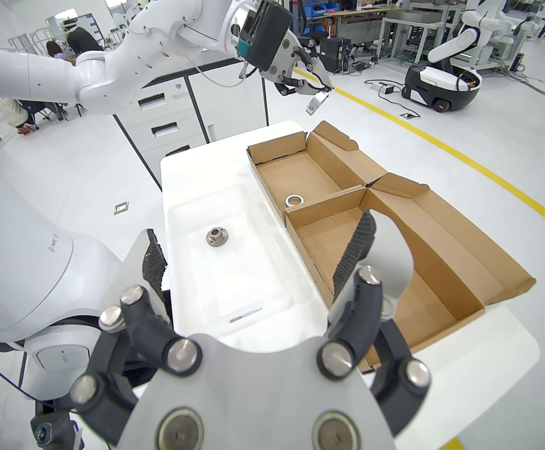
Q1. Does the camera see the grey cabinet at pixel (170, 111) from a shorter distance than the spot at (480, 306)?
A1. No.

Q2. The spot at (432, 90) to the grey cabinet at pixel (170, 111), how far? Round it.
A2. 263 centimetres.

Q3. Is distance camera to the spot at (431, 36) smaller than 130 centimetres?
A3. No.

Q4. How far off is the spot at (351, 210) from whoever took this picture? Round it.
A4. 53 centimetres.

